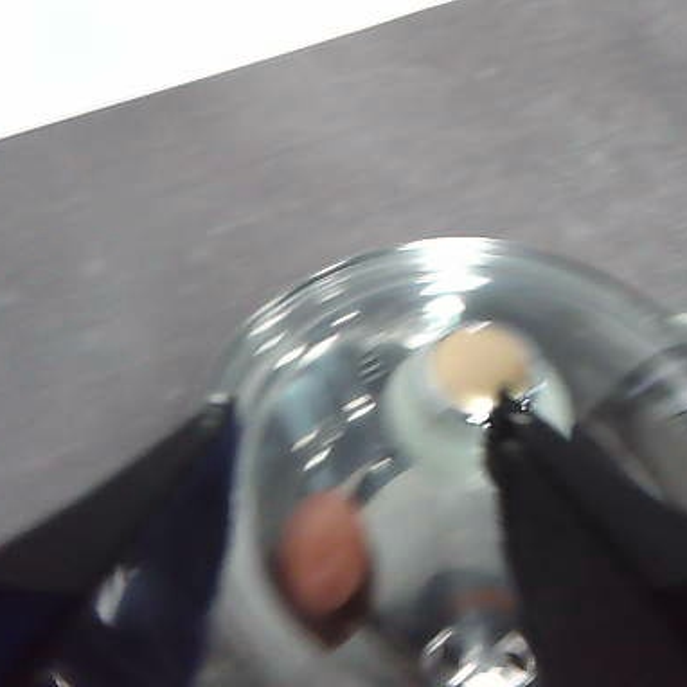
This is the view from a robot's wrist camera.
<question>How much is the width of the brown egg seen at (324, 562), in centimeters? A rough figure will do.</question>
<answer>It measures about 4 centimeters.</answer>
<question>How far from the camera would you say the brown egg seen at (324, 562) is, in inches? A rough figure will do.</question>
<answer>Depth: 14 inches.</answer>
